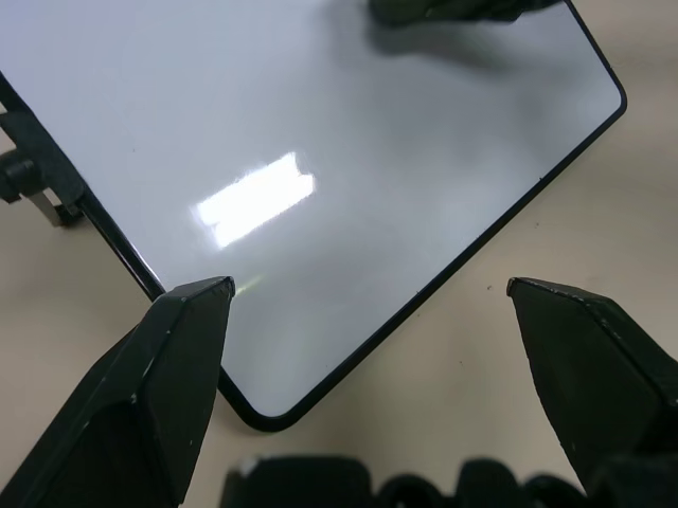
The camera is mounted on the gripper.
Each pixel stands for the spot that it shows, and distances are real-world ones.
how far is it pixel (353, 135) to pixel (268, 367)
0.094m
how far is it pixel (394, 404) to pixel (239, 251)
0.076m
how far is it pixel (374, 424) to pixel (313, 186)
0.088m
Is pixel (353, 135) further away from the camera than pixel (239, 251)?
yes
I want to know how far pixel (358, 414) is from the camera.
0.146m
